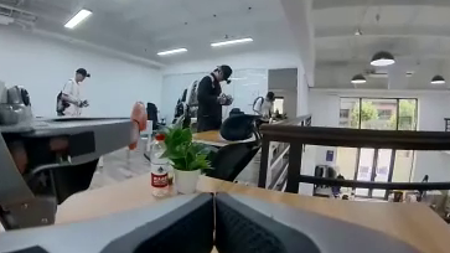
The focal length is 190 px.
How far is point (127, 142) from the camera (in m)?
0.182
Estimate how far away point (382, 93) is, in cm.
518.3
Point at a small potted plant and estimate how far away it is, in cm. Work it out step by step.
Pixel: (186, 155)
Endpoints: (178, 128), (197, 185)
Span in the image = √((197 - 178)² + (185 - 128)²) = 60 px
Physical span ≈ 22.5 cm
Distance from the camera = focal length × physical span / span in the image = 190 × 22.5 / 60 = 71.2 cm
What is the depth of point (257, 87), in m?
5.630
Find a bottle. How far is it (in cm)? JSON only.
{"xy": [158, 149], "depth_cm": 63.2}
